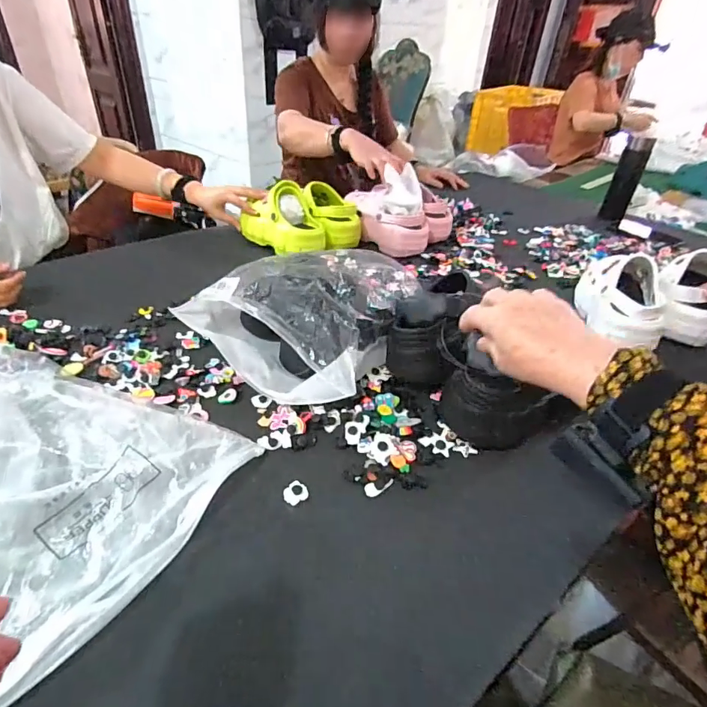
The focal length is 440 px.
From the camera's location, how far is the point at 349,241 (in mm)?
1003

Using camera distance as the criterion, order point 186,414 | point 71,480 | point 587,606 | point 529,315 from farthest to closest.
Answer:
1. point 587,606
2. point 186,414
3. point 71,480
4. point 529,315

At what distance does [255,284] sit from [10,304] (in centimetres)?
47.2

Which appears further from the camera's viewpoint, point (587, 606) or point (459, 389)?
point (587, 606)

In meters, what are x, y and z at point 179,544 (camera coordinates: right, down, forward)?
(-0.166, 0.183, 0.410)

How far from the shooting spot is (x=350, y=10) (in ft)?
4.368

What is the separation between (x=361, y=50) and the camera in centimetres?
140.6

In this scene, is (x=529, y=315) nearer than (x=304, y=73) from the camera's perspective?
Yes

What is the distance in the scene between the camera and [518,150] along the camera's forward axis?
237.4 cm

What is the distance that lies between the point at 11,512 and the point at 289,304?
0.380 metres

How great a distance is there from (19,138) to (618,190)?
1.525 metres

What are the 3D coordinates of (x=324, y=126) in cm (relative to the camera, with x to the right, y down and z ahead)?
(-7.5, -57.1, 112.8)

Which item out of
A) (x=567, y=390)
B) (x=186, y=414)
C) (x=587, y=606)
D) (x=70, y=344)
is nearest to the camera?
(x=567, y=390)

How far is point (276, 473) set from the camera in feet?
1.614

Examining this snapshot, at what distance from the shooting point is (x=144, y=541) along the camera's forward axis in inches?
16.07

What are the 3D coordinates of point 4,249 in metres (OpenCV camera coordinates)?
(-0.728, -0.216, 0.884)

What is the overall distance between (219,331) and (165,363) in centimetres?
9.4

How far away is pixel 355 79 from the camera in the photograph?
1493 mm

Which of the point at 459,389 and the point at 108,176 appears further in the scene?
the point at 108,176

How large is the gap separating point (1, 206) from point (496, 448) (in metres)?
1.025

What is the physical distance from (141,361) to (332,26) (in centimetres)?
124.9

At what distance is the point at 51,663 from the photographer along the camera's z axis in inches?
12.45

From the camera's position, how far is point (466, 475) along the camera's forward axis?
51.0cm
